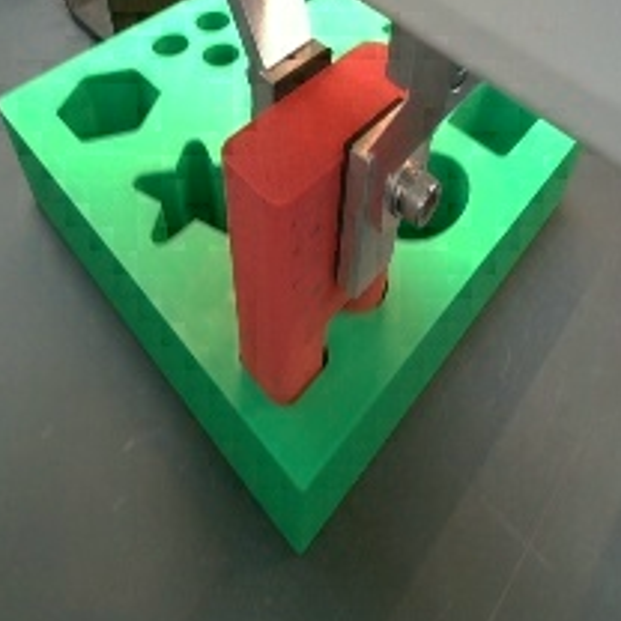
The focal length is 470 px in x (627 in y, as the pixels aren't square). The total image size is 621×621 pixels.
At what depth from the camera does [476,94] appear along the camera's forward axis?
0.269m

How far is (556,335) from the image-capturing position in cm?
24.3

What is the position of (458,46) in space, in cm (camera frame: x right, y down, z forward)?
(2.2, -2.9, 7.0)

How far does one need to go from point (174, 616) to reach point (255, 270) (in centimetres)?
10.9

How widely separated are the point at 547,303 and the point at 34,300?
273mm

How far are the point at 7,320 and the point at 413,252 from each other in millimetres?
203

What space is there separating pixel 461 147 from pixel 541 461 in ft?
0.384

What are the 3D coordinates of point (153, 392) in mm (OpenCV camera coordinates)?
(-74, 29, 217)

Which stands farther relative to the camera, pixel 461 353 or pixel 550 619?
pixel 461 353

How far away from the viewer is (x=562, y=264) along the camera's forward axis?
0.881 ft

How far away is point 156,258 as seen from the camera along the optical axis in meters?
0.190

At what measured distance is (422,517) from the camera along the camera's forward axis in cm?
19.3

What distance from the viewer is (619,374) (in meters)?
0.233

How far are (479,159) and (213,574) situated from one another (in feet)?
0.610

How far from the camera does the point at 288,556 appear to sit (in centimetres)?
18.3

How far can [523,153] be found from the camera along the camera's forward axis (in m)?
0.234

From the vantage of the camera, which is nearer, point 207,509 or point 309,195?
point 309,195

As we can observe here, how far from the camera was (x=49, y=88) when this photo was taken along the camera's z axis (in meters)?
0.248

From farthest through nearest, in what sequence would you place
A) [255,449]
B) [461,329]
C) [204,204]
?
1. [204,204]
2. [461,329]
3. [255,449]

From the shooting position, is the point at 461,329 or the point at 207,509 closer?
the point at 207,509

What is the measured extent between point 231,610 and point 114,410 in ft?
0.287

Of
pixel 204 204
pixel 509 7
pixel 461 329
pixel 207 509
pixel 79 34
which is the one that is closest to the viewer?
pixel 509 7

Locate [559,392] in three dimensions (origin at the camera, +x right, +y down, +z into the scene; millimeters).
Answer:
(120, 30, 226)
